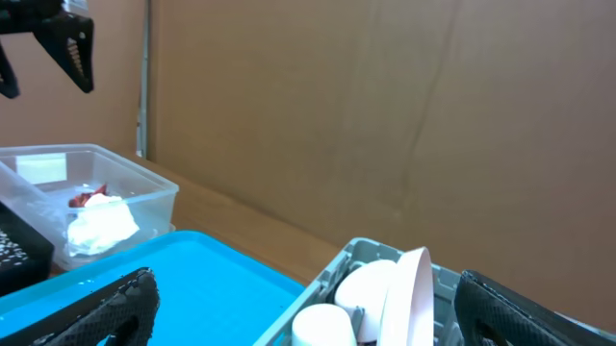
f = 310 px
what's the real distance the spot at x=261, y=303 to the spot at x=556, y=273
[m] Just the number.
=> 0.47
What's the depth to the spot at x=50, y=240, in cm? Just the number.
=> 45
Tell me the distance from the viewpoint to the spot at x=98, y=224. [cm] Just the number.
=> 48
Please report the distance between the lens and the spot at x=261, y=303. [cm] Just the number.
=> 47
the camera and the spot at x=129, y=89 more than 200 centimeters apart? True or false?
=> False.
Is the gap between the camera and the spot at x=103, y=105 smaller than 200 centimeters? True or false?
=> True.
